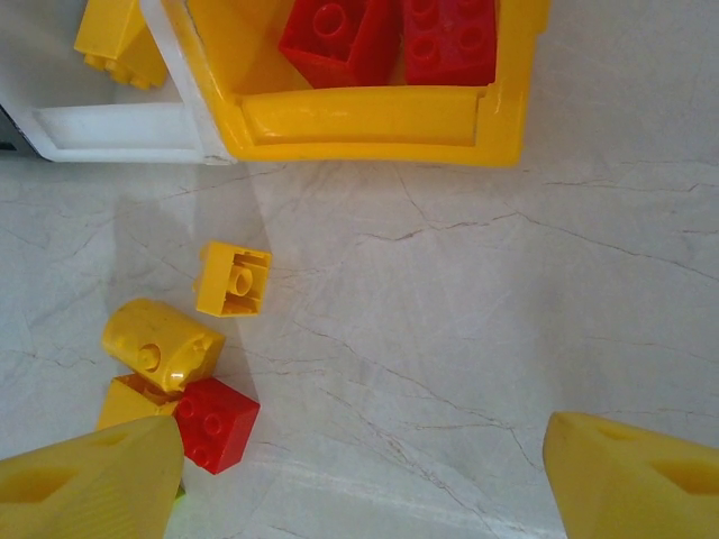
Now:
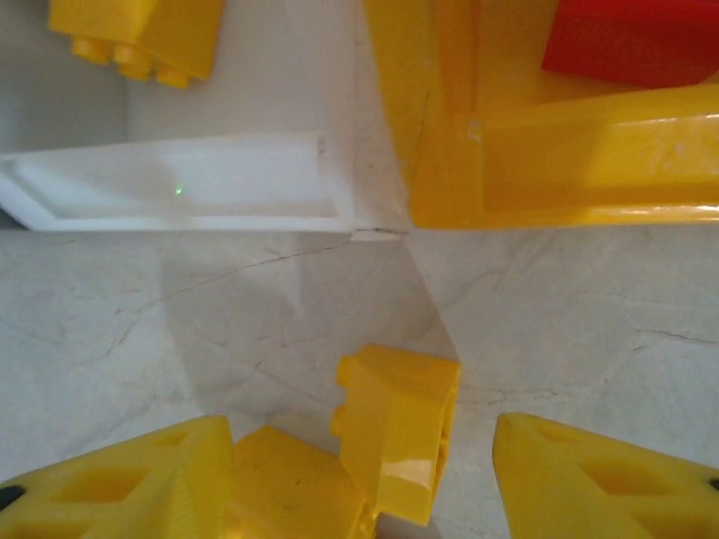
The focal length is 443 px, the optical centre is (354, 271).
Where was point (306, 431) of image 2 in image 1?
[185, 300]
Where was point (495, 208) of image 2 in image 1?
[260, 144]
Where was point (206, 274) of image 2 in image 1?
[143, 201]
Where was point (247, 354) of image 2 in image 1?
[159, 251]
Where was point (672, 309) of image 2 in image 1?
[375, 221]
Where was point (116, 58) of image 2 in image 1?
[107, 67]
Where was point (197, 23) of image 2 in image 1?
[156, 54]
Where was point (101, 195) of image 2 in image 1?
[83, 135]
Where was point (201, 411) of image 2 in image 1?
[126, 290]
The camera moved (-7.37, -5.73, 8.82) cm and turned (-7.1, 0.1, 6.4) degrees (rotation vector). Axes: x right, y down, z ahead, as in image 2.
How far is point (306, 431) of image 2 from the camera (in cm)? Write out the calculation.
Match in image 1: (185, 300)
Lens distortion: small
Without the rotation = (185, 300) rotated by (7.1, -0.1, -6.4) degrees = (186, 264)
Shift in y = 264 - 431 = -167 px
Pixels from centre = 264 - 271 = -7 px
Depth = (focal length * move down - pixels from centre * move ahead) / shift = (443 * (-5.73) - (-7) * 8.82) / (-167) = (-2538.39 - (-61.74)) / (-167) = -2476.65 / (-167) = 14.8 cm
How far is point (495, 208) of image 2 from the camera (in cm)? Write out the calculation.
Match in image 1: (260, 144)
Lens distortion: small
Without the rotation = (260, 144) rotated by (7.1, -0.1, -6.4) degrees = (238, 94)
Shift in x = 238 - 495 = -257 px
Pixels from centre = 238 - 354 = -116 px
Depth = (focal length * move right - pixels from centre * move ahead) / shift = (443 * (-7.37) - (-116) * 8.82) / (-257) = (-3264.91 - (-1023.12)) / (-257) = -2241.79 / (-257) = 8.7 cm
